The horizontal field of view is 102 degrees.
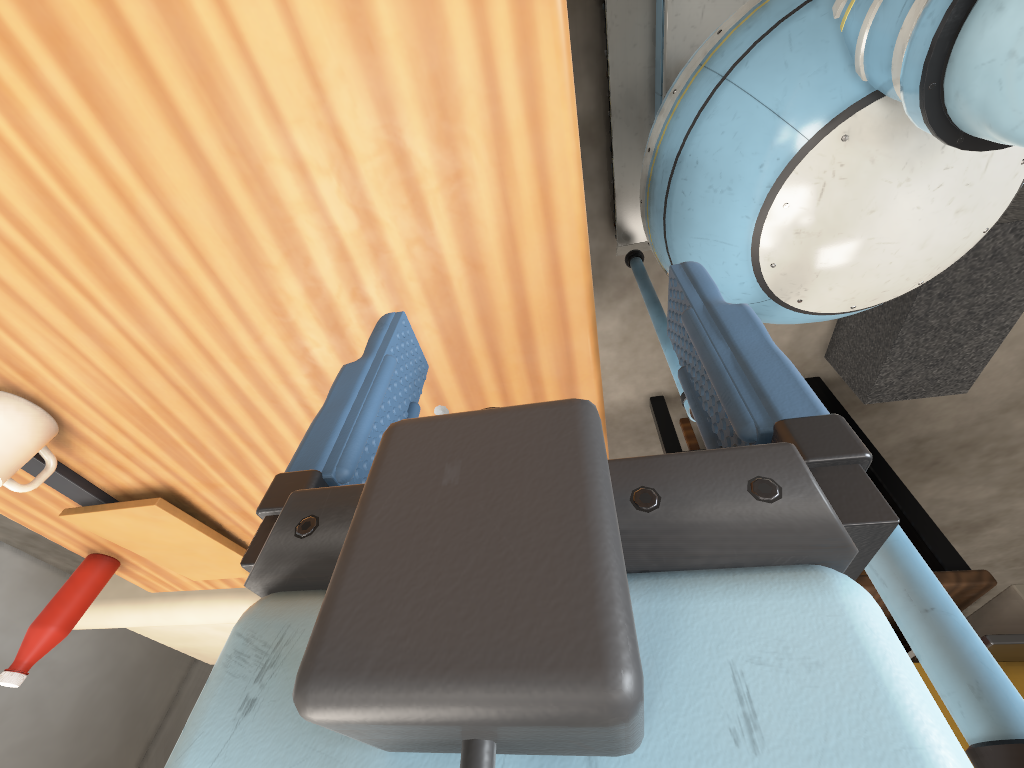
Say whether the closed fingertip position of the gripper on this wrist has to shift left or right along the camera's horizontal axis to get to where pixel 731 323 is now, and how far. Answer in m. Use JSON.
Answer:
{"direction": "right", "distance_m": 0.048}

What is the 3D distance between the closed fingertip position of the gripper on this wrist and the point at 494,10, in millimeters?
254

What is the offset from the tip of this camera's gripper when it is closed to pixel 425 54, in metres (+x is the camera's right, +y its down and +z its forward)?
(-0.070, -0.208, 0.135)

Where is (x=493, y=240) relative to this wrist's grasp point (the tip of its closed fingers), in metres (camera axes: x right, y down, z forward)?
(-0.026, -0.108, 0.223)

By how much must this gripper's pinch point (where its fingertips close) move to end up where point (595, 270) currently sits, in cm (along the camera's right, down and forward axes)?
(27.1, -35.8, 123.3)

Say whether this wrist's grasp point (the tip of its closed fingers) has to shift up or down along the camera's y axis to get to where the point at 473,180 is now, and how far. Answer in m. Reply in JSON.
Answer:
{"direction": "up", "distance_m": 0.146}

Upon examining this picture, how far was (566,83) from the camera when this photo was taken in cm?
30.1

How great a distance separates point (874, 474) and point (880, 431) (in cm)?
73.1

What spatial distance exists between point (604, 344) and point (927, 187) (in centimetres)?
111.5

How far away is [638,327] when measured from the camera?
153.4 cm

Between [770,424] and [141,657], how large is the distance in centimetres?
551.1

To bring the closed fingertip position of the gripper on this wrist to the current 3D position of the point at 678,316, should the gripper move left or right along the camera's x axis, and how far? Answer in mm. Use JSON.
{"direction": "right", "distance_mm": 44}

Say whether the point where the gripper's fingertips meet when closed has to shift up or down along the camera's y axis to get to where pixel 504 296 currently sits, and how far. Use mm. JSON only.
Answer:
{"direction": "up", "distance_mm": 64}

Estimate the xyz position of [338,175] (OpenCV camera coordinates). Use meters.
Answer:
(-0.146, -0.175, 0.347)

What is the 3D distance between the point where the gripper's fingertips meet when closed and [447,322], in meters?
0.298

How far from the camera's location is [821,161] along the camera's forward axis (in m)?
0.501

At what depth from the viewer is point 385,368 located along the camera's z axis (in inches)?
5.12

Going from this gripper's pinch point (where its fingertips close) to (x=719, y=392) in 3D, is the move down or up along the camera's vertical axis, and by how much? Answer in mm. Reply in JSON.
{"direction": "down", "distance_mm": 26}

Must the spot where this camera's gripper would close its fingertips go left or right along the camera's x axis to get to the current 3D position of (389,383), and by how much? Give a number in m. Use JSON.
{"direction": "left", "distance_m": 0.048}

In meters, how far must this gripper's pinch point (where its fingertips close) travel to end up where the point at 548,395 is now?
0.354
